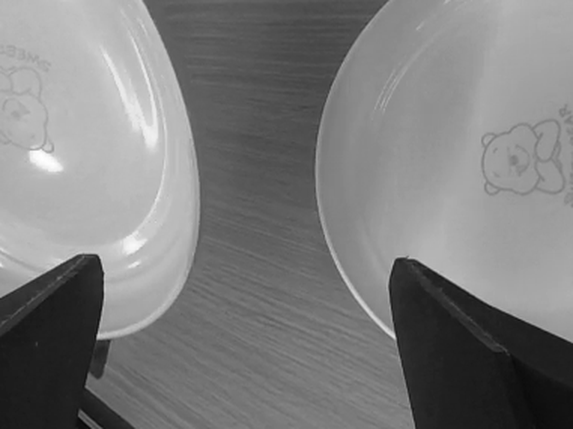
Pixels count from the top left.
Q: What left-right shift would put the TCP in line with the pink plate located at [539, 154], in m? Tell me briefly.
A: 0.130 metres to the right, approximately.
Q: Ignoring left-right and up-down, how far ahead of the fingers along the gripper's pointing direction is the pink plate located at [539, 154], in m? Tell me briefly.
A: Around 0.103 metres to go.
